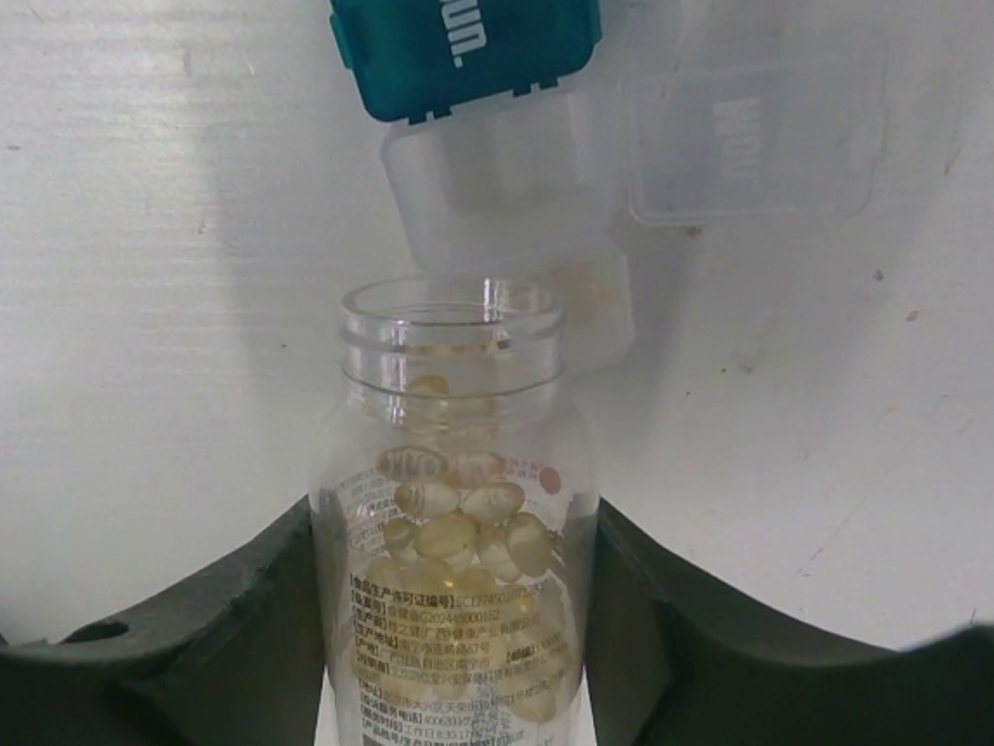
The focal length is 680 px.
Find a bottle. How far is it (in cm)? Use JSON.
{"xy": [455, 486], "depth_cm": 10.6}
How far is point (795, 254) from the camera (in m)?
0.153
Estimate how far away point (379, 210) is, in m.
0.144
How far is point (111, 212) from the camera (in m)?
0.143
